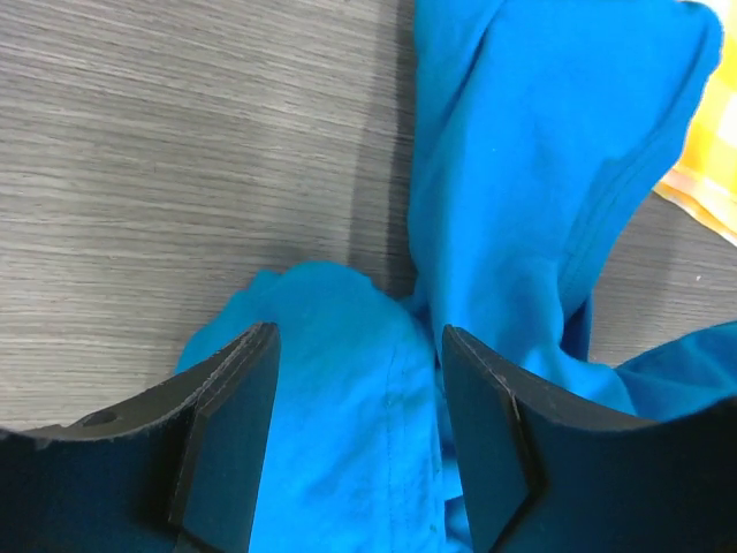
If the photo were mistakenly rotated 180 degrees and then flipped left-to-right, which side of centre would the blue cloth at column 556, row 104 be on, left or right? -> right
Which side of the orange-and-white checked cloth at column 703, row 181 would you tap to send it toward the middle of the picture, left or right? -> right
